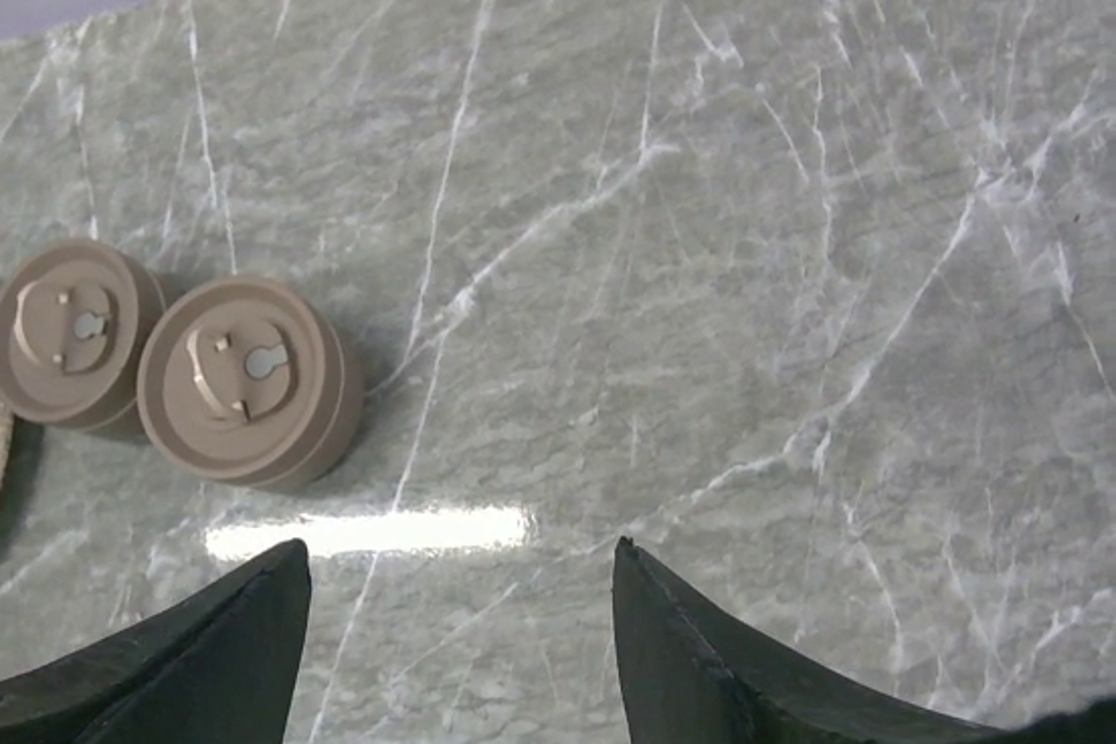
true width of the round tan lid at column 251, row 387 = 5.0 inches
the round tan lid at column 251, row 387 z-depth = 16.9 inches
